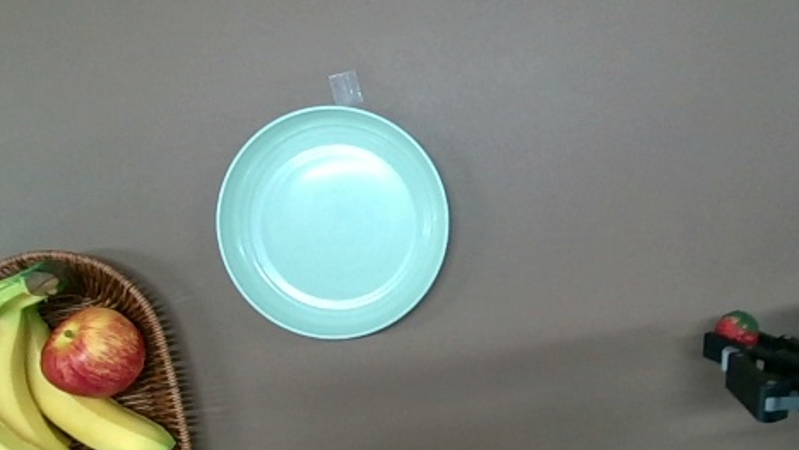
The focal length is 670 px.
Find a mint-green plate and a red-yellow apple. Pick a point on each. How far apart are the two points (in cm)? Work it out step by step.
Mint-green plate: at (332, 213), depth ≈ 58.0 cm
Red-yellow apple: at (93, 355), depth ≈ 52.7 cm
Difference in the image plane ≈ 21.8 cm
Depth difference = 58.0 − 52.7 = 5.3 cm
Distance = √(difference in the image plane² + depth difference²) = √(21.8² + 5.3²) = 22.4 cm
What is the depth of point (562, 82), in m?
0.572
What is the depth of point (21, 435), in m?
0.531
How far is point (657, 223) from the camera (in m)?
0.575
